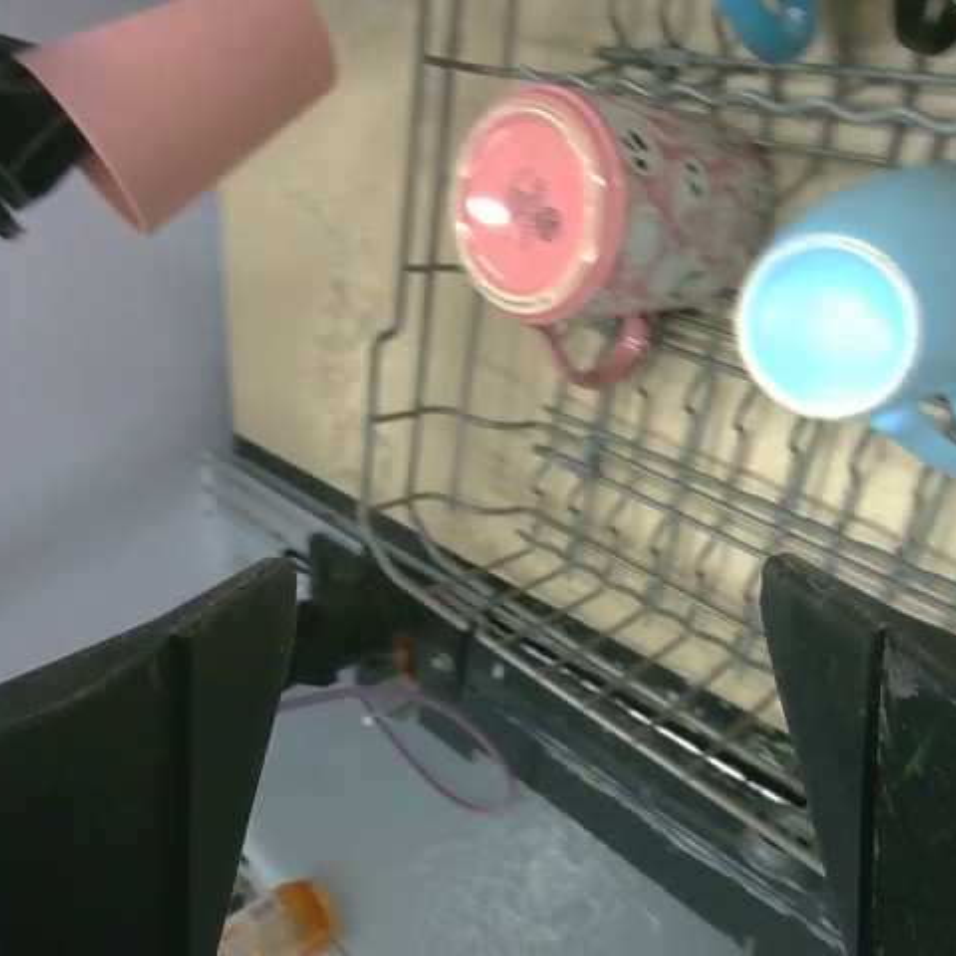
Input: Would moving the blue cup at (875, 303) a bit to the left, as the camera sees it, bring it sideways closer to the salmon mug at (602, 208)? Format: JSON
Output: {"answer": "yes"}
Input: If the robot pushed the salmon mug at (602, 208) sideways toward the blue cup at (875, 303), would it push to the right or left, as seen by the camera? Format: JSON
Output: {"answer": "right"}
